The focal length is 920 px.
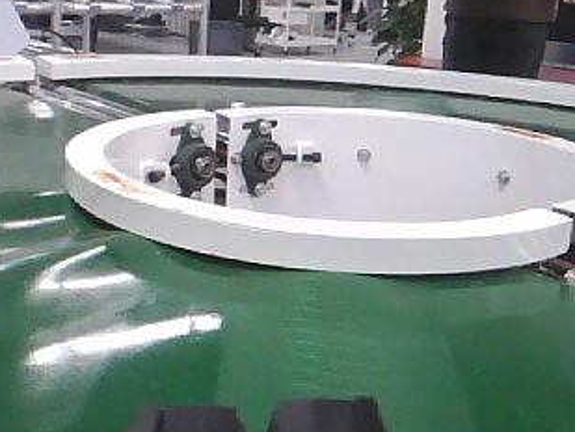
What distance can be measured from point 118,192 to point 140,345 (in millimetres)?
234

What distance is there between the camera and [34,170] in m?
0.988

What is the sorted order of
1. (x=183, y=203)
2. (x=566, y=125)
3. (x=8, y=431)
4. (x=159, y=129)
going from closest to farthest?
(x=8, y=431) < (x=183, y=203) < (x=159, y=129) < (x=566, y=125)

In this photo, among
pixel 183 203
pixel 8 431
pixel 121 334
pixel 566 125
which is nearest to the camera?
pixel 8 431

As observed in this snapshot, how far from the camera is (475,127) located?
121.2cm

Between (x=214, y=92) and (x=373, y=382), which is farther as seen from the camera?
(x=214, y=92)

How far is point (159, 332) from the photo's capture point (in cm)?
60.7

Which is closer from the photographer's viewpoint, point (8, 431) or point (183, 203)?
point (8, 431)

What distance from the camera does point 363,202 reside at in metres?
1.271

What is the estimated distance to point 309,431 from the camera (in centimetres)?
10.5

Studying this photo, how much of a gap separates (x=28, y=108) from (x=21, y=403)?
877mm

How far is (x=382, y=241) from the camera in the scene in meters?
0.725

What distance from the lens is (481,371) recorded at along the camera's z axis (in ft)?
1.936

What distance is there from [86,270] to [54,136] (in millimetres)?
482

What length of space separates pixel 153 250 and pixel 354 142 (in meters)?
0.552

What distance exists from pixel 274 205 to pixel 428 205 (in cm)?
20.8

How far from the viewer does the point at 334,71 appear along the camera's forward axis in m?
1.745

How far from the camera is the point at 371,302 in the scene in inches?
26.98

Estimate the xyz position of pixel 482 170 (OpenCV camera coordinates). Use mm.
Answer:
(254, -59, 1200)

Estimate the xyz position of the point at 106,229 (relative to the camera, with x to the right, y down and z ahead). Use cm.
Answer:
(-15.8, 1.2, 80.5)

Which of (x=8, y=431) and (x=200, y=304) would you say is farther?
(x=200, y=304)

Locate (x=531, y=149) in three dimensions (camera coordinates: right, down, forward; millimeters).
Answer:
(301, -81, 1146)
